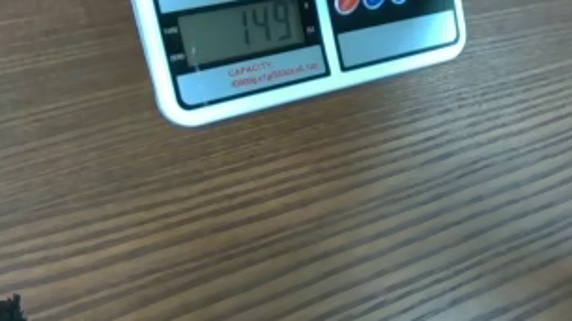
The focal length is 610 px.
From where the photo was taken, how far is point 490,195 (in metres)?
0.309

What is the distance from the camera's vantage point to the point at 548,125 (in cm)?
32.4

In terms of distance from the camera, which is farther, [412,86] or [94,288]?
[412,86]

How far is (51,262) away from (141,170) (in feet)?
0.154

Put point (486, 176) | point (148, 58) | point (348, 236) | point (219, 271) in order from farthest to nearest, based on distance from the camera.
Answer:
point (486, 176)
point (348, 236)
point (219, 271)
point (148, 58)

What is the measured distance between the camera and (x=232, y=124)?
0.261 meters

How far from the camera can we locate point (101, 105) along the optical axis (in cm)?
24.2

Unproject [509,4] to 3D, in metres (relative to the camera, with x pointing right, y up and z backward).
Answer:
(0.120, 0.084, -0.316)

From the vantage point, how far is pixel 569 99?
330 millimetres

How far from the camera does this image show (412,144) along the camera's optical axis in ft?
0.959

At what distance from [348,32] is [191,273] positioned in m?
0.122

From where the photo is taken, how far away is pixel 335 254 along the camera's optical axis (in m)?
0.277

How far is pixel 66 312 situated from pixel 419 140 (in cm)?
17.2

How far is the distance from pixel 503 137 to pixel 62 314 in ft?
0.734

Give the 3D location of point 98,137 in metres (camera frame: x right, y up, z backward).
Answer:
(-0.073, 0.009, -0.241)

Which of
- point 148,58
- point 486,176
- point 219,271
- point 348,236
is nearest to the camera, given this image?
point 148,58

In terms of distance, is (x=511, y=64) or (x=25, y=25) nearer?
(x=25, y=25)

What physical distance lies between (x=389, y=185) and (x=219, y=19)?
4.42 inches

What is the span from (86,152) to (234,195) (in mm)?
62

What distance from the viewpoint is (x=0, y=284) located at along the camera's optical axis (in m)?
0.229

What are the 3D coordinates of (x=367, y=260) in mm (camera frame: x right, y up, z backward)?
(38, -46, -283)

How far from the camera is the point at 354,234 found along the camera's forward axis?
0.280 meters
